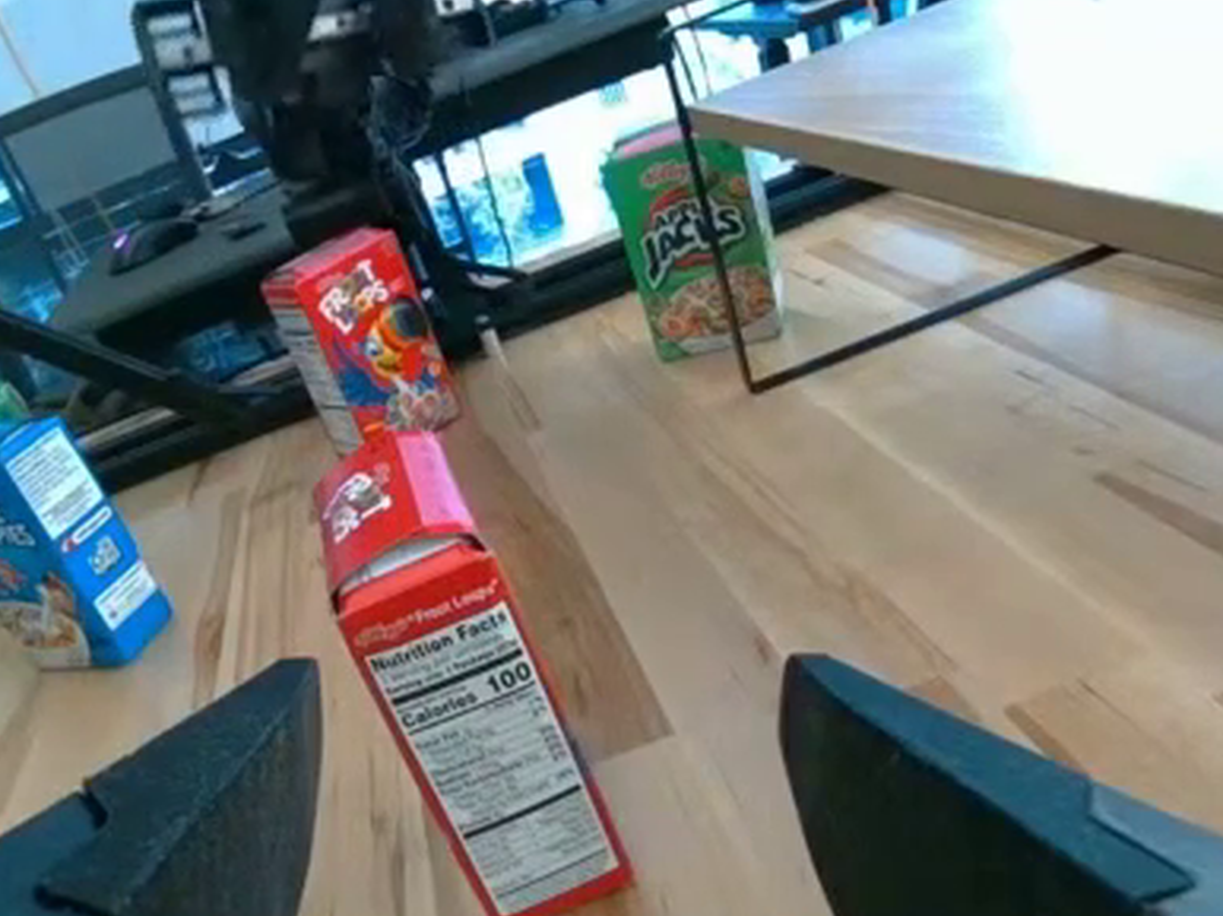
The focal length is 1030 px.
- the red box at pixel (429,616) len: 13.9 cm
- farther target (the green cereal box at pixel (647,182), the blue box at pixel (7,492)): the green cereal box
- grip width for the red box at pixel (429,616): 3.9 cm
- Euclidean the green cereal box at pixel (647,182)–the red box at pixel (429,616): 38.9 cm
